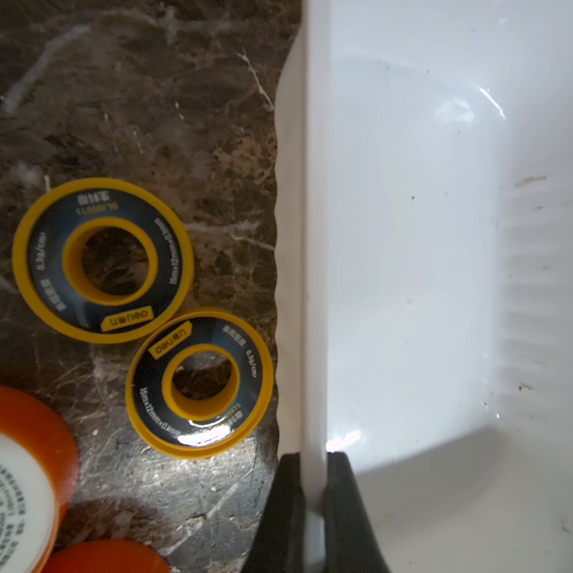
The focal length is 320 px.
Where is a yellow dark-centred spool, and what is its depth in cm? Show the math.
Position in the image: (88, 206)
Edges: (65, 334), (139, 187)
Size in pixels = sqrt((139 - 65)^2 + (334 - 187)^2) = 165 px
True size ≈ 5.4 cm
Depth = focal length * true size / size in pixels = 320 * 5.4 / 165 = 10.5 cm
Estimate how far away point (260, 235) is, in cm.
14.9
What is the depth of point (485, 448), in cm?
18.6
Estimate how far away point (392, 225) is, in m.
0.159
